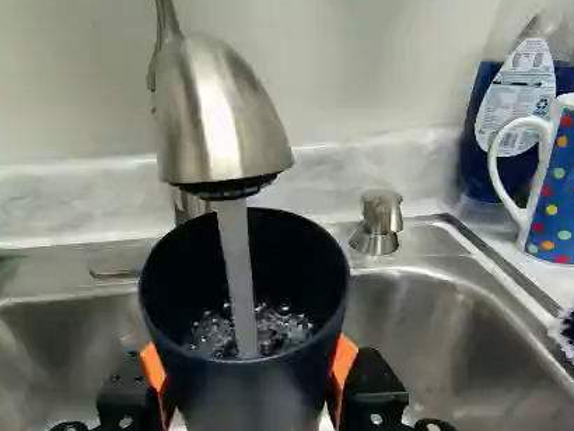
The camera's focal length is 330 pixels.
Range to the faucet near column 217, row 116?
approximately 0.123 metres
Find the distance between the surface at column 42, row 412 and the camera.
approximately 0.345 metres
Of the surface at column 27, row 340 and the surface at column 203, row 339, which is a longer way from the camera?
the surface at column 27, row 340
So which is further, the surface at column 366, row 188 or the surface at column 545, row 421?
the surface at column 366, row 188
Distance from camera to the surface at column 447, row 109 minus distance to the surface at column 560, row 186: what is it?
approximately 0.127 metres
